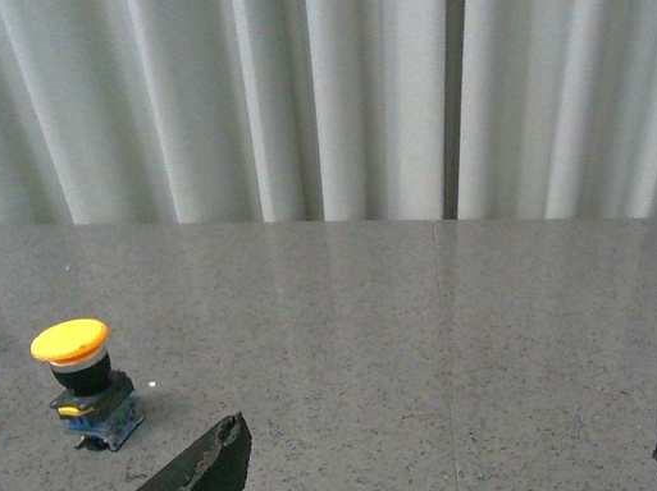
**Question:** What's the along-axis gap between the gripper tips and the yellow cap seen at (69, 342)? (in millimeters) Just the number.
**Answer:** 158

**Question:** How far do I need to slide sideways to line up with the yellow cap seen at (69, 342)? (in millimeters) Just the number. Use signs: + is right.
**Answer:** -191

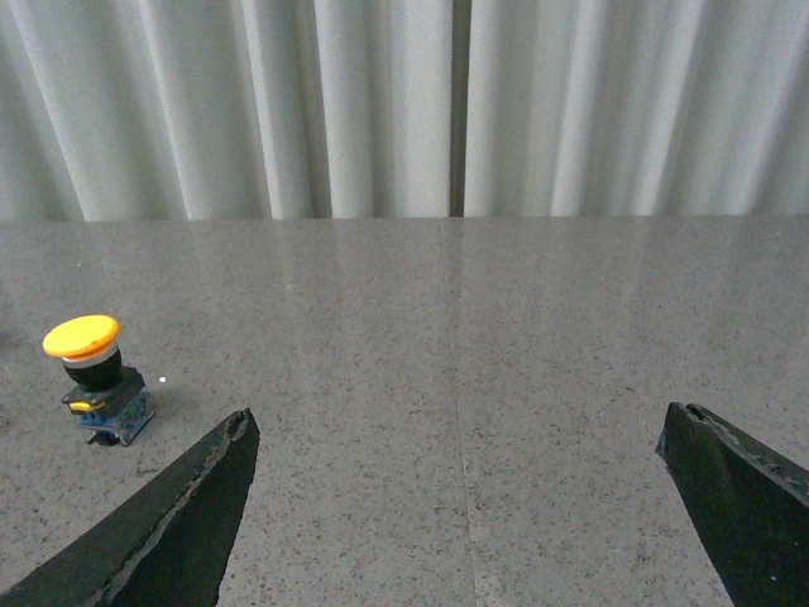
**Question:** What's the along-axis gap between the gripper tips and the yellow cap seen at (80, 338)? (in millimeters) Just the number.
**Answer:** 157

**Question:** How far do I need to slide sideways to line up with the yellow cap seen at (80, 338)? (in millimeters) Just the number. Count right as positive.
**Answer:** -190

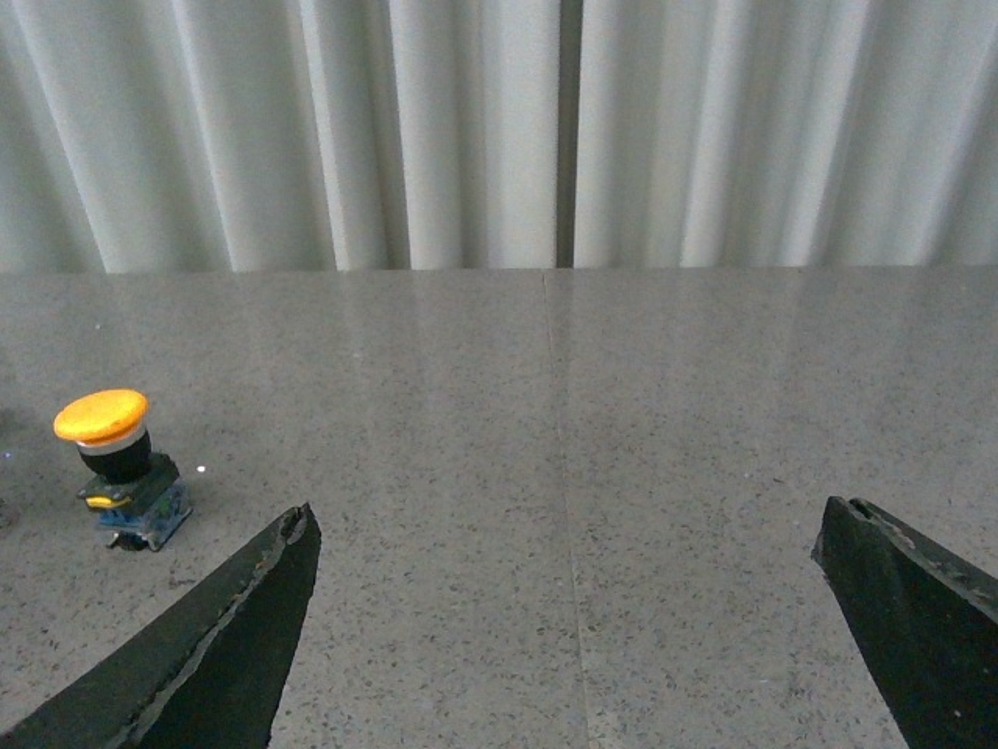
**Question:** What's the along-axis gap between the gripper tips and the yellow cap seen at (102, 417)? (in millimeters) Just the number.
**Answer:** 157

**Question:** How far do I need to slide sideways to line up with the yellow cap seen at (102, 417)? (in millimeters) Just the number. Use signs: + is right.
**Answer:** -189

